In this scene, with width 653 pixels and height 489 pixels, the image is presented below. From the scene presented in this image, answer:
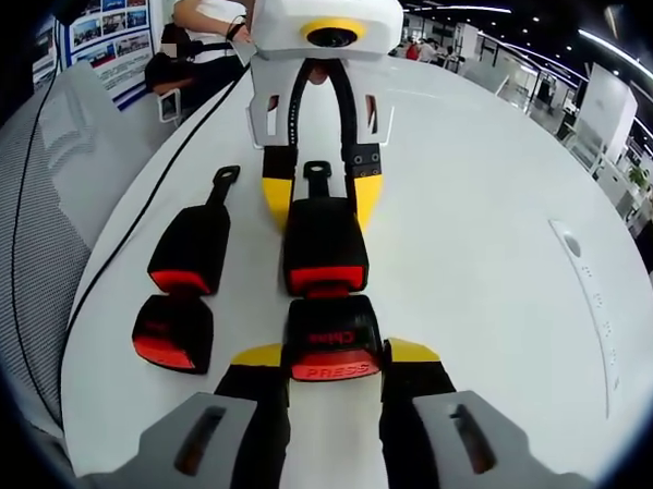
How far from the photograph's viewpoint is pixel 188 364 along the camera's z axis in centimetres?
9.6

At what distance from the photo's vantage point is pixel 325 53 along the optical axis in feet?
0.34

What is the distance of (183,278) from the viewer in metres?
0.12

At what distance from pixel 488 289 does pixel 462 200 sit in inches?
4.25

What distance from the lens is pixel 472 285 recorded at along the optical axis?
6.10 inches

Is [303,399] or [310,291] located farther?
[310,291]

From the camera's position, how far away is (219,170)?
0.742 ft

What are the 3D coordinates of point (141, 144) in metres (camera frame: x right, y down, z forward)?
(-1.464, -0.798, 1.260)

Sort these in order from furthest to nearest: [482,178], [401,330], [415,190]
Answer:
[482,178] > [415,190] > [401,330]

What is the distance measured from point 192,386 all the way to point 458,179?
0.33 m

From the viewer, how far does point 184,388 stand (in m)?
0.10

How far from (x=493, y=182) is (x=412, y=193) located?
150 mm

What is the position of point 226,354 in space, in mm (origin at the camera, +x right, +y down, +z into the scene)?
(-61, 67, 121)

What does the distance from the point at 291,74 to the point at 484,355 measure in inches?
8.86

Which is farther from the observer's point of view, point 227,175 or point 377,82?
point 227,175

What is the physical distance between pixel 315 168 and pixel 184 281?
0.534ft

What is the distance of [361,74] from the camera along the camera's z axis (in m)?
0.12

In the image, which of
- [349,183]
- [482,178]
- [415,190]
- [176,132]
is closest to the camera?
[349,183]

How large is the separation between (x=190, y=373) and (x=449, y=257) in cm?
20.5

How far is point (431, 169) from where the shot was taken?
0.25 metres

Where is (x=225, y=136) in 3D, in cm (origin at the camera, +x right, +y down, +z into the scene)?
(-15.3, -16.4, 30.0)

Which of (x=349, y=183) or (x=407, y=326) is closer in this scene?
(x=407, y=326)

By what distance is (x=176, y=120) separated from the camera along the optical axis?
1.41 meters
